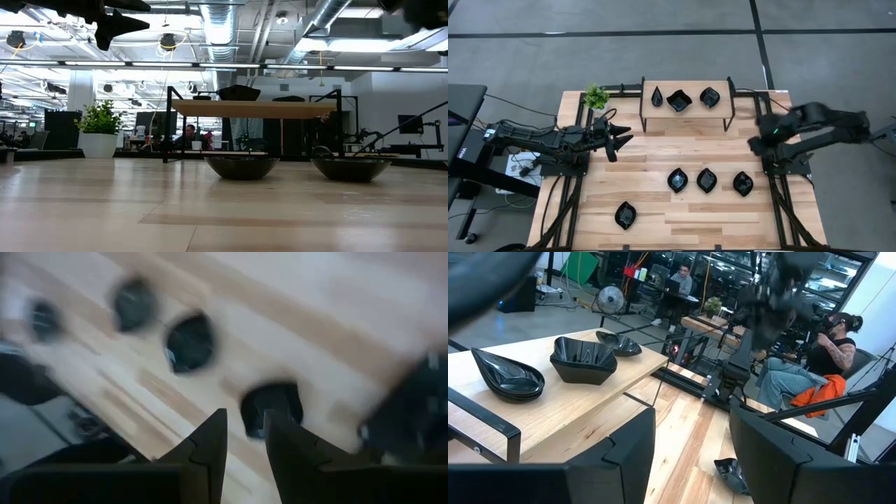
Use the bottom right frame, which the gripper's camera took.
Q: how much do we shift the wrist sideways to center the fingers on the teardrop at (507, 377)
A: Just about 20.6 centimetres to the left.
Q: How much farther forward along the approach axis is the teardrop at (507, 377) than the fingertips?
A: 15.2 centimetres along the approach axis.
